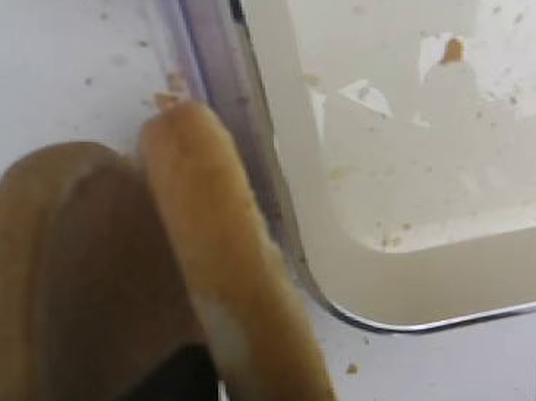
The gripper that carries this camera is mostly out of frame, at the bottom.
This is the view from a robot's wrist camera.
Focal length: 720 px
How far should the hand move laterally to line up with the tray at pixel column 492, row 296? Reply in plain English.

About 3.1 cm right, I think.

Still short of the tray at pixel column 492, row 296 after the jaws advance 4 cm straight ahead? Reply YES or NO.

YES.

